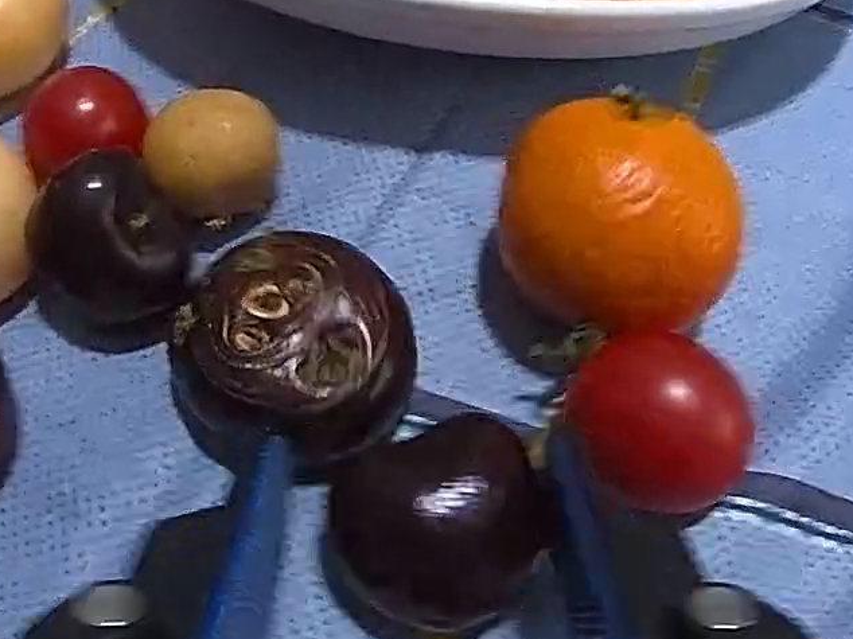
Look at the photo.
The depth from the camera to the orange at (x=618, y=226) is 5 in.
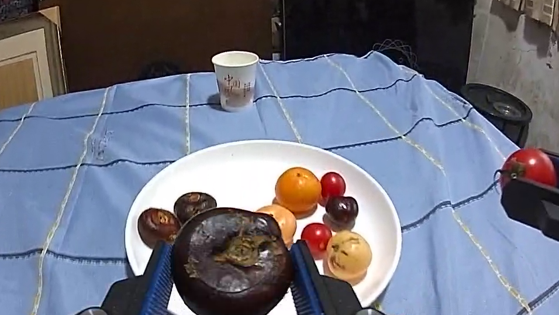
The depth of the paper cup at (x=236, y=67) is 21 in.
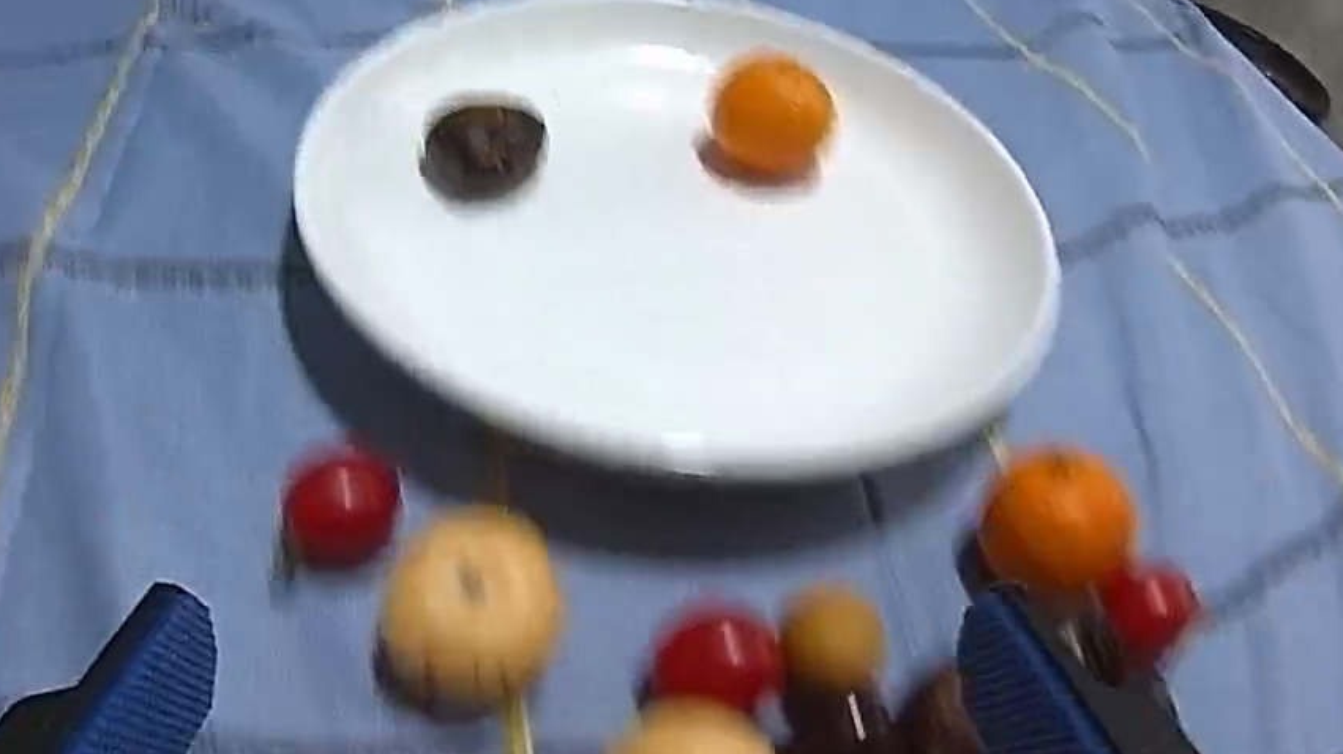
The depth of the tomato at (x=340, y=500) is 9 in.
